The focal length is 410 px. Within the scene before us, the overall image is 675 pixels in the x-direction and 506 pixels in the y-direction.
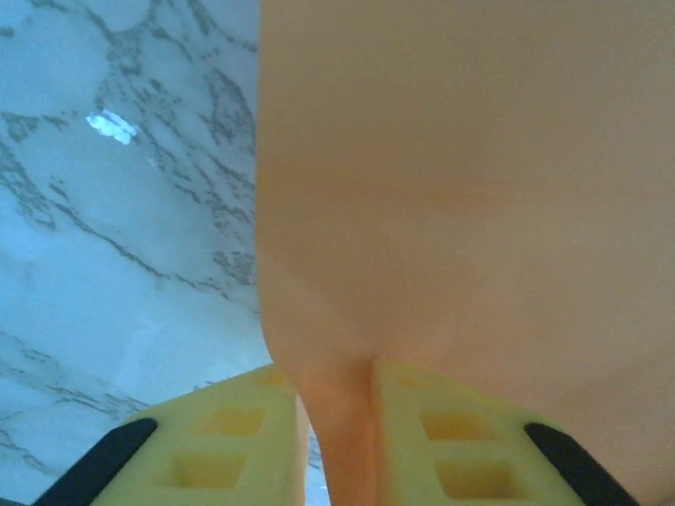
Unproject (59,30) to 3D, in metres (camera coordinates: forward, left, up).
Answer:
(0.063, 0.043, 0.034)

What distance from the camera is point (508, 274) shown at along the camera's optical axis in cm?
9.1

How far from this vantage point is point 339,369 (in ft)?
0.297

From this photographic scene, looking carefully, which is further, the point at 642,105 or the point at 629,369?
the point at 629,369

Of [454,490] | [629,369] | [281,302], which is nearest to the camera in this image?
[454,490]

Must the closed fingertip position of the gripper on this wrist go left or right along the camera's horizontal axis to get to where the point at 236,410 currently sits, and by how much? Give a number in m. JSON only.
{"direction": "left", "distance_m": 0.018}

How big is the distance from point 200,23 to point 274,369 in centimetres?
6.4

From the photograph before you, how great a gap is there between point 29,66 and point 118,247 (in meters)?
0.035

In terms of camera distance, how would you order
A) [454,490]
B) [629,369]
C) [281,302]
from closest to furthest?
[454,490]
[281,302]
[629,369]

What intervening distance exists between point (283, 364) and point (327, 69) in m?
0.057

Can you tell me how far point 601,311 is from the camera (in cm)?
10.1

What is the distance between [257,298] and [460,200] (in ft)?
0.159

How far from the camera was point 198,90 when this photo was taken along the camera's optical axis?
6.9cm

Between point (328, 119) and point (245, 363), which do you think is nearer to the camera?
point (328, 119)

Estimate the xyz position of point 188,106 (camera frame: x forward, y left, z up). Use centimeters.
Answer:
(7.1, 2.5, 2.5)

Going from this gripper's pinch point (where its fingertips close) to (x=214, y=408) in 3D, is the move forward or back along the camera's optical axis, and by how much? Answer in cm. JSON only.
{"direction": "back", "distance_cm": 2.4}

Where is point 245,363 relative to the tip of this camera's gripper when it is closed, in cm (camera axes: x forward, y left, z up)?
(1.1, 2.4, 0.1)

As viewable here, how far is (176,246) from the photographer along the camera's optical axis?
3.37 inches

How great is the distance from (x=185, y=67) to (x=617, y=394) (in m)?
0.141

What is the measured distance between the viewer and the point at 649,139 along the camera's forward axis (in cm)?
7.7

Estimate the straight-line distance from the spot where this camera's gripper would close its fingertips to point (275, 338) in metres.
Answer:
0.018

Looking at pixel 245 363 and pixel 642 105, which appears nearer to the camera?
pixel 642 105

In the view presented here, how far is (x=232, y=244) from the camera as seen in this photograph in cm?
8.6

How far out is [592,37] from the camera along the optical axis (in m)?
0.066

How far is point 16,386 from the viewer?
4.12 inches

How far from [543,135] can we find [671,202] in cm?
3.7

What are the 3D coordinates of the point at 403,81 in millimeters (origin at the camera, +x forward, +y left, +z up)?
(68, -11, 28)
